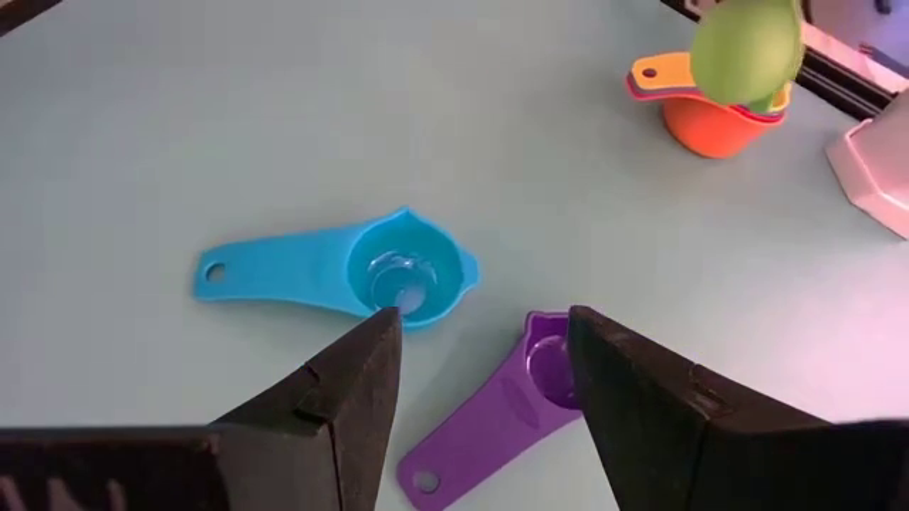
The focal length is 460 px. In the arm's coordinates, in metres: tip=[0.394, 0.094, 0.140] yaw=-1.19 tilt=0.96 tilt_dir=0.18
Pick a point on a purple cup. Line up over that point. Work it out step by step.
Purple cup: pixel (496, 412)
Where the gripper would land: (395, 448)
Error right in the picture ≈ 0.045 m
Error up in the picture ≈ 0.015 m
Picture right, in the arm's axes = (cos(yaw), sin(yaw)) = (cos(-1.19), sin(-1.19)) = (0.372, -0.928)
Picture up, in the arm's axes = (-sin(yaw), cos(yaw)) = (0.928, 0.372)
Move = error right · picture right + error up · picture up = 0.045 · (0.372, -0.928) + 0.015 · (0.928, 0.372) = (0.031, -0.036) m
New position = tip + move = (0.394, 0.094) + (0.031, -0.036) = (0.425, 0.058) m
Length of the move = √(0.031² + (-0.036)²) = 0.048 m
Lined up before the move (within 0.02 m)? 0.048 ≥ 0.02, so no
